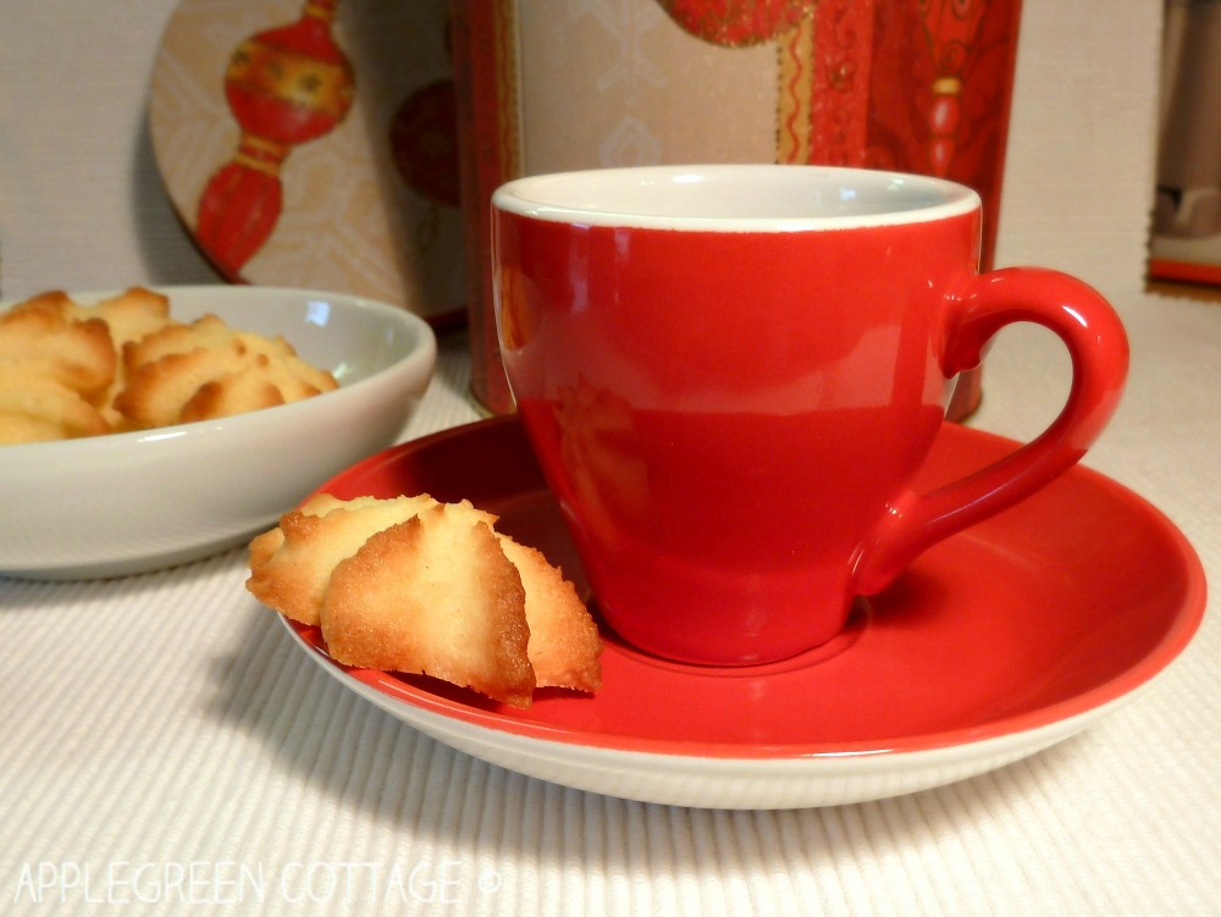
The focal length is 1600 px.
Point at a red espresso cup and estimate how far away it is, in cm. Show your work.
Pixel: (766, 385)
Edge pixels: (512, 385), (1122, 385)
Apparent size = 1122 − 512 = 610 px
Real size ≈ 7.9 cm
Depth = focal length × real size / apparent size = 1600 × 7.9 / 610 = 20.7 cm
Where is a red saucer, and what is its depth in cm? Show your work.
Pixel: (840, 699)
Edge pixels: (321, 662), (1194, 631)
Apparent size = √((1194 − 321)² + (662 − 631)²) = 874 px
Real size ≈ 11.5 cm
Depth = focal length × real size / apparent size = 1600 × 11.5 / 874 = 21.1 cm
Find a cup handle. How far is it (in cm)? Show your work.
Pixel: (1039, 453)
Edge pixels: (873, 592), (1088, 287)
Apparent size = √((1088 − 873)² + (592 − 287)²) = 373 px
Real size ≈ 4.8 cm
Depth = focal length × real size / apparent size = 1600 × 4.8 / 373 = 20.6 cm
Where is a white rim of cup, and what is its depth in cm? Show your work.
Pixel: (734, 197)
Edge pixels: (492, 197), (976, 200)
Apparent size = √((976 − 492)² + (200 − 197)²) = 484 px
Real size ≈ 7.3 cm
Depth = focal length × real size / apparent size = 1600 × 7.3 / 484 = 24.1 cm
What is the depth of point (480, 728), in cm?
17.6
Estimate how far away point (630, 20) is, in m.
0.28
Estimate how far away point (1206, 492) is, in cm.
29.7
